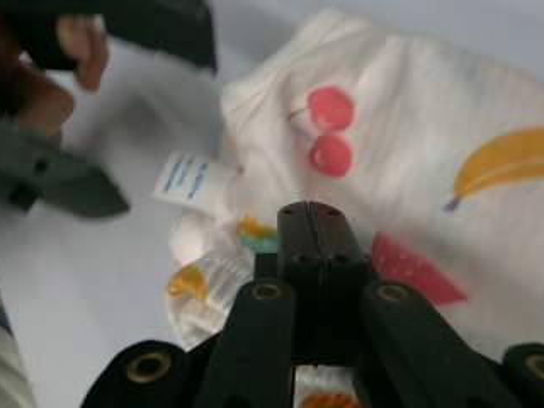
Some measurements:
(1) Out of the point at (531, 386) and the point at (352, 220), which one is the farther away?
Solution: the point at (352, 220)
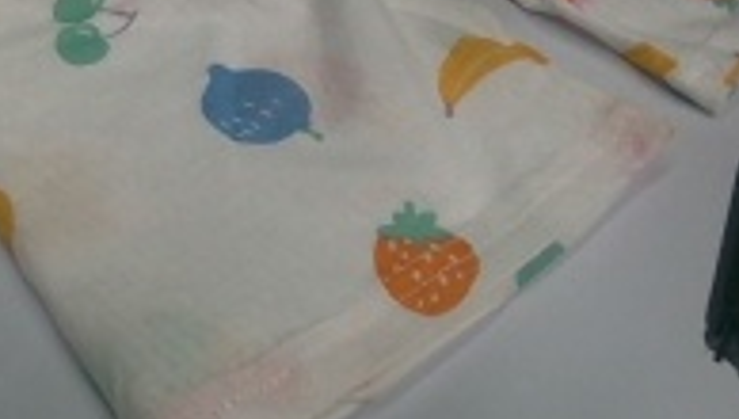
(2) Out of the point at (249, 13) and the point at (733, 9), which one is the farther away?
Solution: the point at (733, 9)
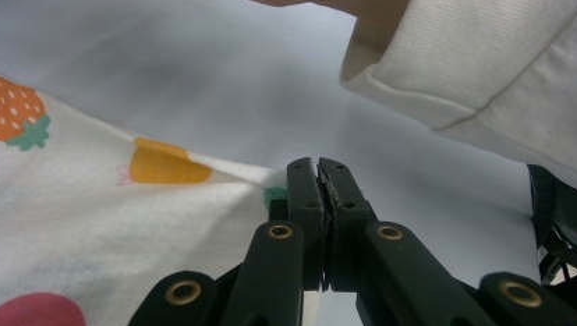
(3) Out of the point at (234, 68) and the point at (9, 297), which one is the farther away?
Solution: the point at (234, 68)
